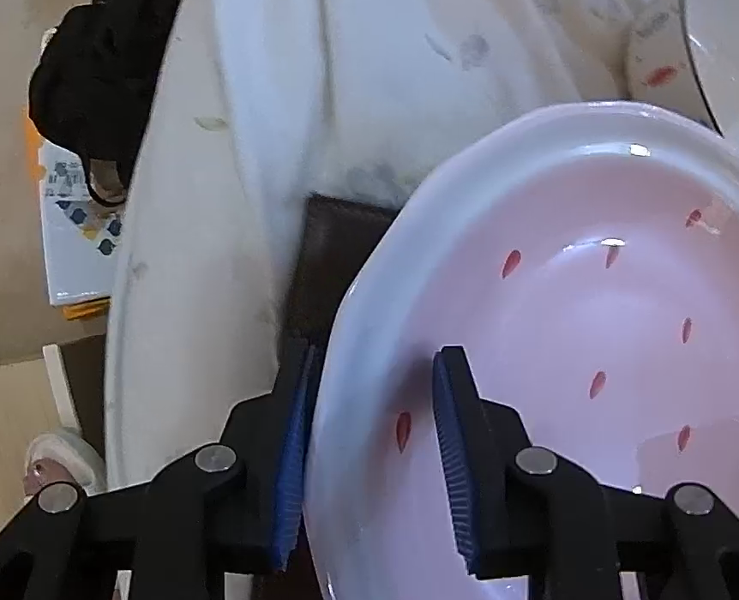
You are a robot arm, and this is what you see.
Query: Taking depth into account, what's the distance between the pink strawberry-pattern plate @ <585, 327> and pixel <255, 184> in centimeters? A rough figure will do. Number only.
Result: 11
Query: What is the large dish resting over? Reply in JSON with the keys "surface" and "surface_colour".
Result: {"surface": "cloth-covered surface", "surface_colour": "white"}
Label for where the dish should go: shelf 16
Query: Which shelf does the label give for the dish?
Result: Shelf 16
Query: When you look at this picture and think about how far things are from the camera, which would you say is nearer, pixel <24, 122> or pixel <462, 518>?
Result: pixel <462, 518>
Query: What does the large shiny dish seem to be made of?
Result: Glazed ceramic
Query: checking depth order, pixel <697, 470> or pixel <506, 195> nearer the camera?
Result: pixel <506, 195>
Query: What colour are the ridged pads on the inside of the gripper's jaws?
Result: Blue
